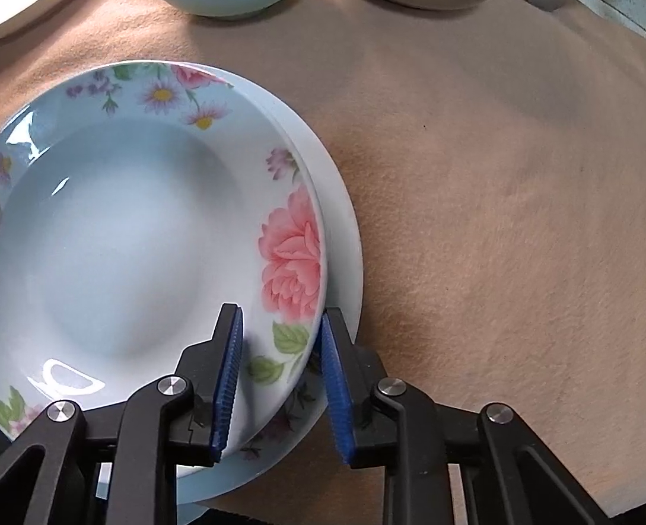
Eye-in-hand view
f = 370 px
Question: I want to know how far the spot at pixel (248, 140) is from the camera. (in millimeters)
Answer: 131mm

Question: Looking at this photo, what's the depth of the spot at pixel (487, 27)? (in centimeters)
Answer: 19.9cm

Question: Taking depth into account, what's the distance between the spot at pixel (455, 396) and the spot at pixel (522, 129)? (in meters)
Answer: 0.152m

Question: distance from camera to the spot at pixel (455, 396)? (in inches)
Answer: 5.9in

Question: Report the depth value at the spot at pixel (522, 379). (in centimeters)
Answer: 15.5cm

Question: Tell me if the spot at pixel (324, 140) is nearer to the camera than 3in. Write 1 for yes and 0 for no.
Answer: 0

